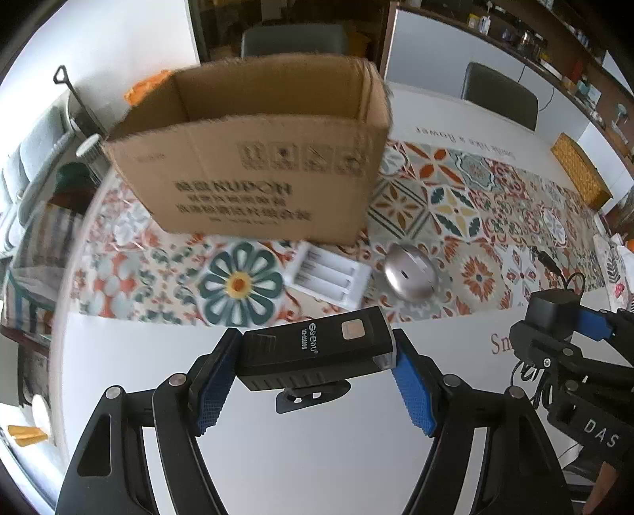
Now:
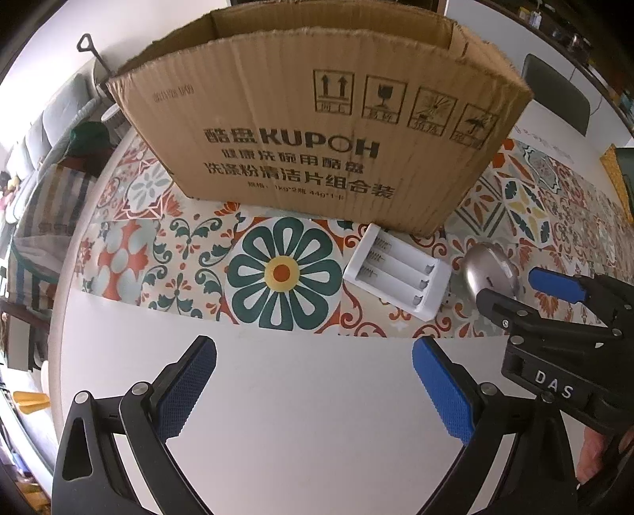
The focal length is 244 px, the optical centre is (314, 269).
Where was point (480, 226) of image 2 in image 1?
[402, 231]
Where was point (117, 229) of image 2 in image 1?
[107, 259]
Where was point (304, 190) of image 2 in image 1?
[249, 221]
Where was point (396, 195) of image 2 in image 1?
[313, 217]
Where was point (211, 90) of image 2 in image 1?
[177, 157]
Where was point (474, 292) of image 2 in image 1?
[394, 286]
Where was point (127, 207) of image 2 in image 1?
[114, 241]
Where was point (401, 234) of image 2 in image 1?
[329, 246]
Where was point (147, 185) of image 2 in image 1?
[129, 222]
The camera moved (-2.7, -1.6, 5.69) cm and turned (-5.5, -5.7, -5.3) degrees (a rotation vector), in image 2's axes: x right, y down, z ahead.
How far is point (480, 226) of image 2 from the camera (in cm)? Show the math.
Same point in image 1: (402, 231)
Lens distortion: too large to triangulate
Depth ≈ 19.3 cm
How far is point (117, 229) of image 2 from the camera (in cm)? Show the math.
Same point in image 1: (107, 259)
Lens distortion: too large to triangulate
Depth ≈ 21.1 cm
